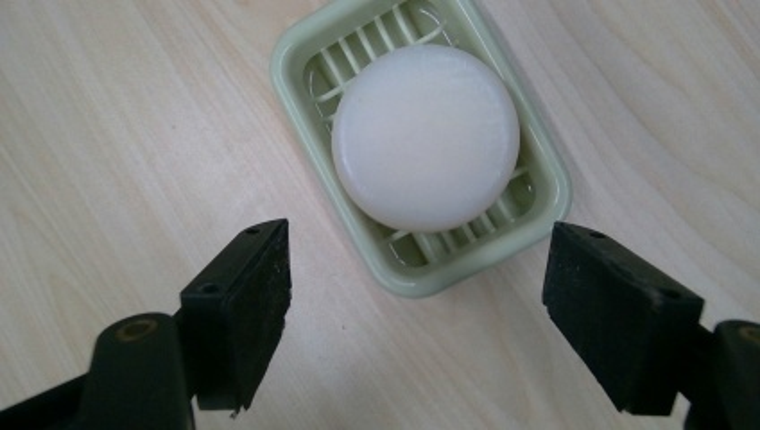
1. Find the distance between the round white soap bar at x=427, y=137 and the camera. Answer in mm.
about 129mm
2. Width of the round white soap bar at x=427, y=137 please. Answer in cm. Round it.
about 6cm
